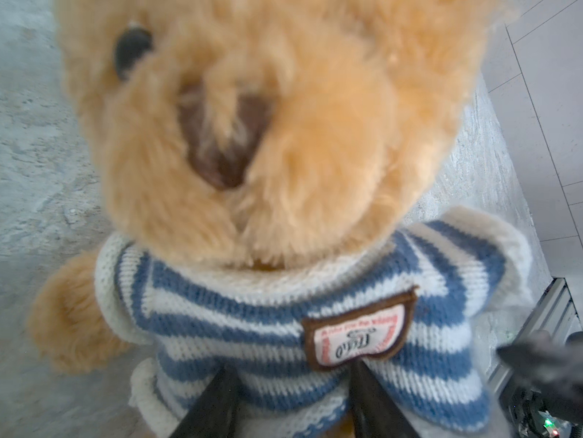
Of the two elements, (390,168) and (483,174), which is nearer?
(390,168)

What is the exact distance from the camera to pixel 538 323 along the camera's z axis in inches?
15.83

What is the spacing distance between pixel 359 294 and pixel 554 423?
19.23 inches

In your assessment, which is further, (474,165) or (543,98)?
(543,98)

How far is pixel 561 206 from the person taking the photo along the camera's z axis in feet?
1.678

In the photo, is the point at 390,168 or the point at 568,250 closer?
the point at 390,168

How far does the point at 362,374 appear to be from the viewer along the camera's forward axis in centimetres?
7.3

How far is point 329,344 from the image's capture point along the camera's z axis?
0.229ft

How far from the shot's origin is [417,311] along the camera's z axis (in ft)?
0.236

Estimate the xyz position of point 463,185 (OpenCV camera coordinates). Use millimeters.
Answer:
(261, -46, 373)

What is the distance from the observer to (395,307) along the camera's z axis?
69 millimetres

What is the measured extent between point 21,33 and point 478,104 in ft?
2.044

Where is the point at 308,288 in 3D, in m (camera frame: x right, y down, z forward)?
(0.004, 0.018, 0.067)

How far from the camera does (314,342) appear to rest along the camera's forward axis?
68mm

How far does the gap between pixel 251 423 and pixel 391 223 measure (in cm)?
7.3

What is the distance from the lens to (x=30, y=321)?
10.9 centimetres

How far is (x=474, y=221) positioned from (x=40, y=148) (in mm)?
201
